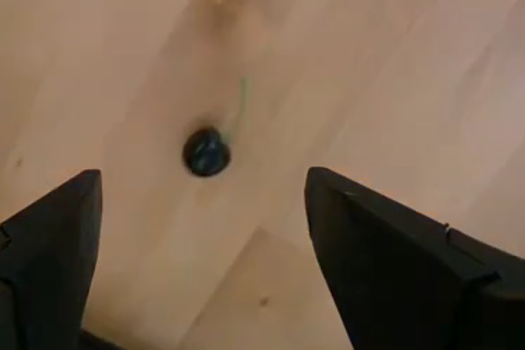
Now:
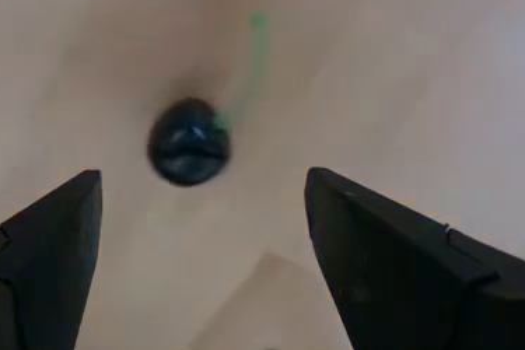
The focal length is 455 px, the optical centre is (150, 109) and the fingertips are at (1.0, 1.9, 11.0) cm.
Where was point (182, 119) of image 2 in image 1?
[203, 137]
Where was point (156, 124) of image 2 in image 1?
[187, 142]
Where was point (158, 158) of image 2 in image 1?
[190, 160]
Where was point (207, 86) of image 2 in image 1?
[215, 118]
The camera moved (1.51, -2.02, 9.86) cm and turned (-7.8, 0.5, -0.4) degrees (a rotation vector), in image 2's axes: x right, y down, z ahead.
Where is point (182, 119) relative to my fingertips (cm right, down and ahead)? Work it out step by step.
Same point in image 1: (203, 137)
Lens distortion: small
Corrected for the turn = (203, 137) rotated by (7.8, -0.5, 0.4) degrees = (199, 75)
Shift in y = 75 - 119 = -44 px
Pixels from centre = 75 - 109 = -34 px
Depth = (focal length * move down - pixels from centre * move ahead) / shift = (455 * (-2.02) - (-34) * 9.86) / (-44) = (-919.1 - (-335.24)) / (-44) = -583.86 / (-44) = 13.3 cm
Right of the camera = (x - centre x) * depth / focal length = (182 - 150) * 13.3 / 455 = 0.9 cm
Down from the camera = (y - centre y) * depth / focal length = (119 - 109) * 13.3 / 455 = 0.3 cm
From the fingertips = (right, down, depth) - fingertips = (0.9, 0.3, 13.3) - (1.0, 1.9, 11.0) = (-0.1, -1.6, 2.3) cm
Would the fingertips close on that exact spot? no
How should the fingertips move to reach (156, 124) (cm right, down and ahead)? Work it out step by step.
Same point in image 1: (187, 142)
Lens distortion: small
Corrected for the turn = (187, 142) rotated by (7.8, -0.5, 0.4) degrees = (183, 80)
Shift in y = 80 - 124 = -44 px
Pixels from centre = 80 - 109 = -29 px
Depth = (focal length * move down - pixels from centre * move ahead) / shift = (455 * (-2.02) - (-29) * 9.86) / (-44) = (-919.1 - (-285.94)) / (-44) = -633.16 / (-44) = 14.4 cm
Right of the camera = (x - centre x) * depth / focal length = (156 - 150) * 14.4 / 455 = 0.2 cm
Down from the camera = (y - centre y) * depth / focal length = (124 - 109) * 14.4 / 455 = 0.5 cm
From the fingertips = (right, down, depth) - fingertips = (0.2, 0.5, 14.4) - (1.0, 1.9, 11.0) = (-0.8, -1.4, 3.4) cm
Would the fingertips close on that exact spot? no
